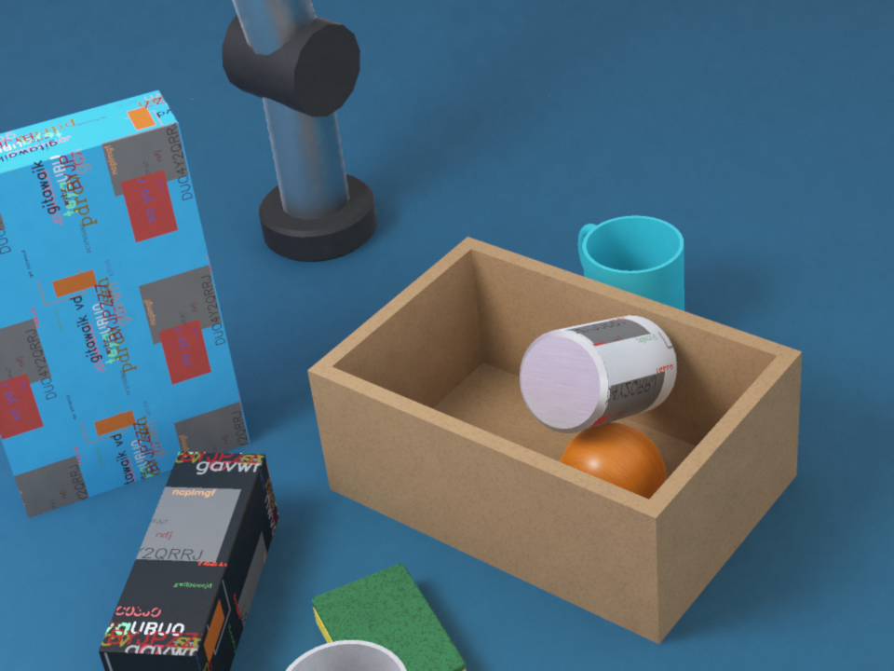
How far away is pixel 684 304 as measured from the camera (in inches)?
56.54

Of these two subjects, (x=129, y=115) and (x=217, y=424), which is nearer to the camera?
(x=129, y=115)

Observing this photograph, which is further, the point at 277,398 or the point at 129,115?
the point at 277,398

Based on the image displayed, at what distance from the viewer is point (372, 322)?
4.124ft

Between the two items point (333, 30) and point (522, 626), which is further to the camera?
point (333, 30)

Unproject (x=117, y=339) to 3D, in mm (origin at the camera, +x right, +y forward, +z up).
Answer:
(-248, 1239, -3)

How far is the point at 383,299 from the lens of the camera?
4.872 feet

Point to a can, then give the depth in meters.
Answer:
(597, 373), 1.145 meters

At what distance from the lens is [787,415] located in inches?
47.08

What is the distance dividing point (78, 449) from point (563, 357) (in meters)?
0.395

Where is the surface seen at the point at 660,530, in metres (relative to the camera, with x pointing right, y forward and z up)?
(0.140, 1.073, -0.127)

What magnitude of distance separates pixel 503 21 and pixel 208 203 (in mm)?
456

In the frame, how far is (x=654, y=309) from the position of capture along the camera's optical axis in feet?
4.055

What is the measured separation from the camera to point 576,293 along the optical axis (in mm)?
1274

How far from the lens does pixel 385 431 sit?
119.8cm

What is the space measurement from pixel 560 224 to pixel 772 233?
0.648 ft

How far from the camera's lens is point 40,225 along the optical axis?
116.2 centimetres

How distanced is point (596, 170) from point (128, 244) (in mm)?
578
